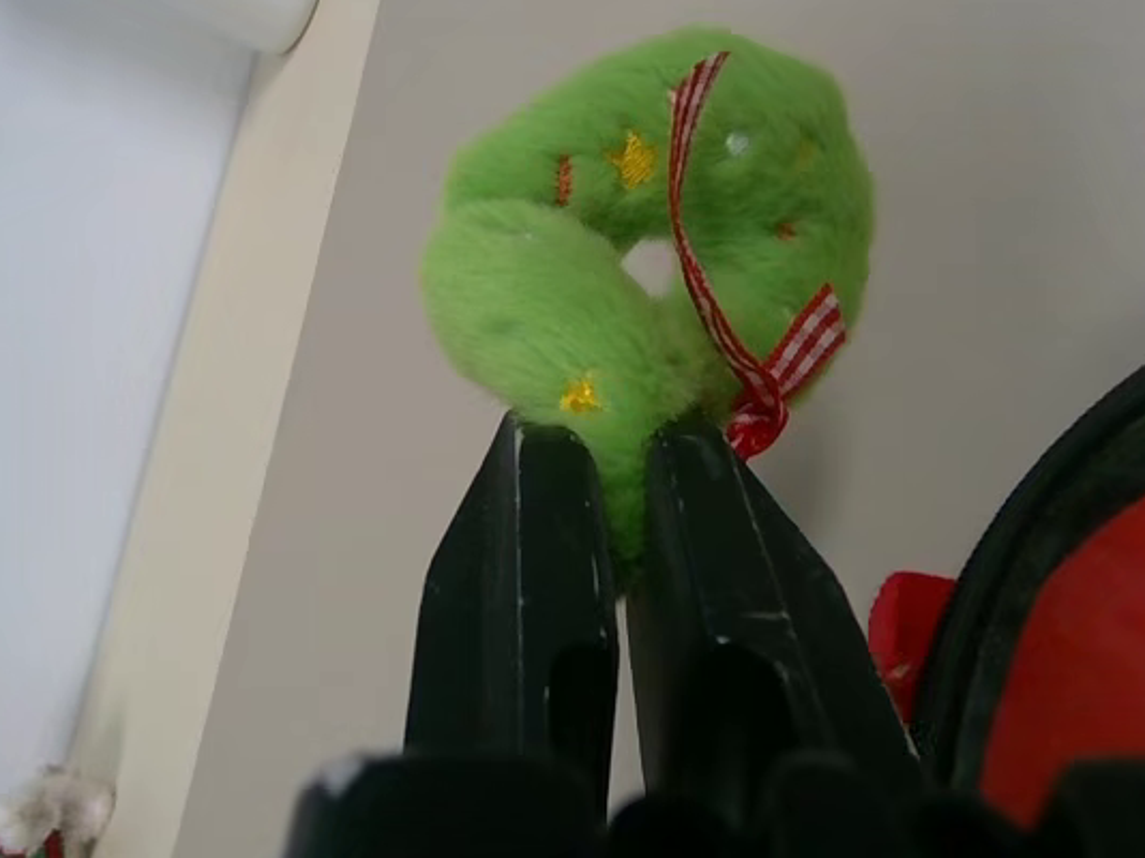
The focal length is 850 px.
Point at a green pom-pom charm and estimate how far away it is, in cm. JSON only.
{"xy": [571, 279], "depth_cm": 8.6}
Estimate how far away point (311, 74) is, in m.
0.554
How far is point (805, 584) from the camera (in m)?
0.067
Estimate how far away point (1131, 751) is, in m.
0.110
